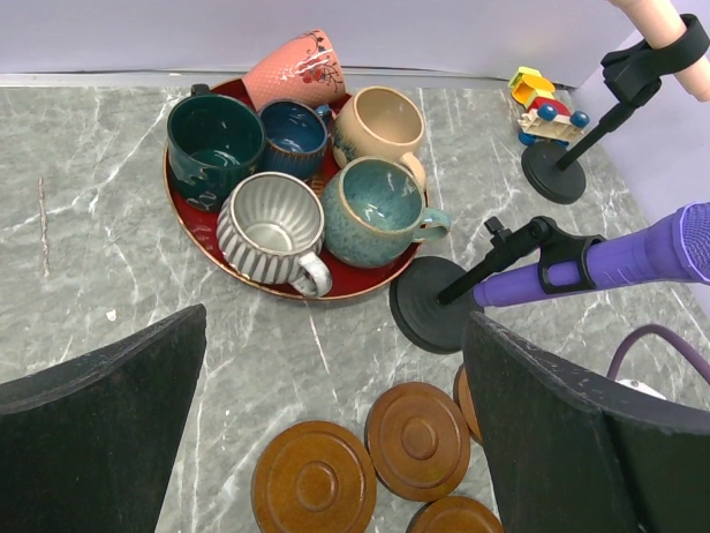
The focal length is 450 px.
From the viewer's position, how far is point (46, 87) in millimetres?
475

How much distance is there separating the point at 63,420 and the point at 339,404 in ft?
1.23

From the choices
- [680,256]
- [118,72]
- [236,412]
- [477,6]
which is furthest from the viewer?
[477,6]

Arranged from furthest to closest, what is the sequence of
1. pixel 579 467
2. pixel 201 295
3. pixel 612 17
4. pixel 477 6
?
pixel 612 17 > pixel 477 6 > pixel 201 295 > pixel 579 467

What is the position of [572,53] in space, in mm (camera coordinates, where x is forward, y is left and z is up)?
(769, -373, 365)

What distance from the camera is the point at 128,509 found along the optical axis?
0.10 m

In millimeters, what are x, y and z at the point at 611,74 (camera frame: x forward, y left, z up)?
(531, -304, 227)

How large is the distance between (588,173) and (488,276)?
426 mm

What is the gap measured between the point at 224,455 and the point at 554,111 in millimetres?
631

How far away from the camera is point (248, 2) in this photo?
51.5 centimetres

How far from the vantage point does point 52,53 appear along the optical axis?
19.16 inches

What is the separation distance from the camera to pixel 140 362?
4.08 inches

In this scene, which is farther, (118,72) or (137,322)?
(118,72)

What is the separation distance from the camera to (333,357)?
452 mm

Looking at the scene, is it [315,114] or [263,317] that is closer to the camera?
[263,317]

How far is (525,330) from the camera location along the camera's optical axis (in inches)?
21.56

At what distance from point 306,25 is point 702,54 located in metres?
0.46

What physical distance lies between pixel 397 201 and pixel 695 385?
48.7 centimetres

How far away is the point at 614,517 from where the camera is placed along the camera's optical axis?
0.07m

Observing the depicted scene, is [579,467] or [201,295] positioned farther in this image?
[201,295]

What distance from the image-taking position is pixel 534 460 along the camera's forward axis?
0.295 feet

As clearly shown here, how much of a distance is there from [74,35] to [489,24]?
55.2 cm

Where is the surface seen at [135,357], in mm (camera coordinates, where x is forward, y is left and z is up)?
(101, 50, -21)
